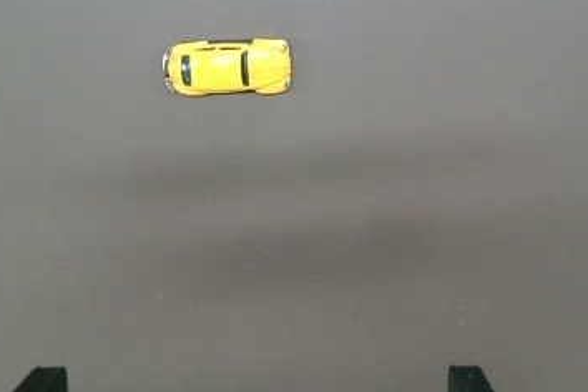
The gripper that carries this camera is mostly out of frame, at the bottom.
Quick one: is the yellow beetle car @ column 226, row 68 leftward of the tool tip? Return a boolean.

True

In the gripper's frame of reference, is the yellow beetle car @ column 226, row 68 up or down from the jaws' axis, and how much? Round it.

Up 0.08 metres.

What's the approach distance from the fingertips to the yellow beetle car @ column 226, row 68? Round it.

Approximately 0.38 metres.

